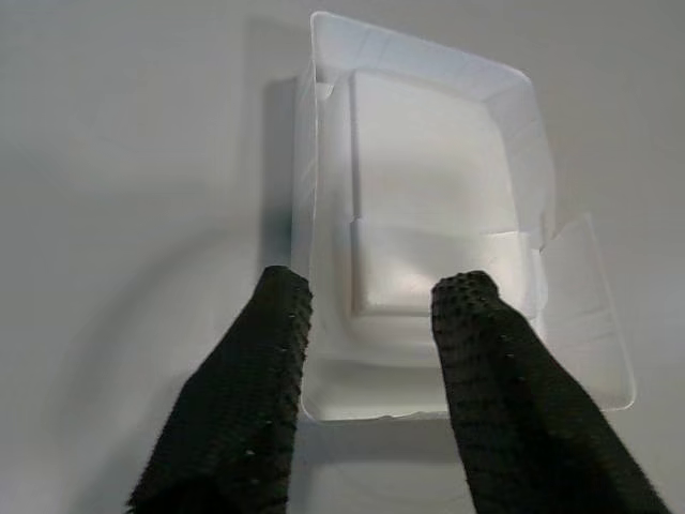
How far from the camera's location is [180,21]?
176 mm

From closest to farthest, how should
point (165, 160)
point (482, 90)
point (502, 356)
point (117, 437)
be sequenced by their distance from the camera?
point (502, 356) → point (117, 437) → point (165, 160) → point (482, 90)

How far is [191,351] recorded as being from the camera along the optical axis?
12.9cm

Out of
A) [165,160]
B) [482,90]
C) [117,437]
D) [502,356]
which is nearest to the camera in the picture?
[502,356]

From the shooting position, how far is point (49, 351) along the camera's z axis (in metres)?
0.117

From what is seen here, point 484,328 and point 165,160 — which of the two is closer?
point 484,328

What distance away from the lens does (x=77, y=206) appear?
0.133 m

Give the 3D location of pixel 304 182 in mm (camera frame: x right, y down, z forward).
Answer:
(-12, -24, 152)

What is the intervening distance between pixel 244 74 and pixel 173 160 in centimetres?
5.0

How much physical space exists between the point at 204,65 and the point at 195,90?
0.044ft

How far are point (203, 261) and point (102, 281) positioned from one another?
2.9cm

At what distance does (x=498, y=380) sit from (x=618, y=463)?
0.018 meters

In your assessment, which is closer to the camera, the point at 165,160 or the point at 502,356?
the point at 502,356

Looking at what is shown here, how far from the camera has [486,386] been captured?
6.9cm

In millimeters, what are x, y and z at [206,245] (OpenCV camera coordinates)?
(-44, -2, 142)

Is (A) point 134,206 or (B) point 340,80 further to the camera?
(B) point 340,80

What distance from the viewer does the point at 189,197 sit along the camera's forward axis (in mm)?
146

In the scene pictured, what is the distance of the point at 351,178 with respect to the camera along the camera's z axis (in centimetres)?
15.4

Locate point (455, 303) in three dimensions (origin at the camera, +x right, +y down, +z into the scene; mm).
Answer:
(24, 10, 88)

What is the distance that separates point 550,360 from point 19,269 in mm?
134

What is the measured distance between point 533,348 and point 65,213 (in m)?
0.133

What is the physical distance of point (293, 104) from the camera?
174mm

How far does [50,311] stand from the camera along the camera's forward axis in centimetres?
12.0
